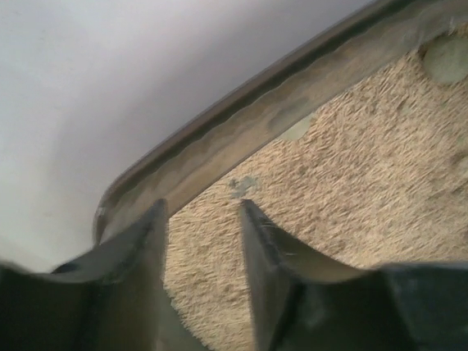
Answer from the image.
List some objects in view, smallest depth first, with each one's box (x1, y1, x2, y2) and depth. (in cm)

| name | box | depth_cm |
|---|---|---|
| gray litter clump | [423, 35, 468, 84] | 21.7 |
| gray litter clump | [229, 176, 260, 198] | 25.3 |

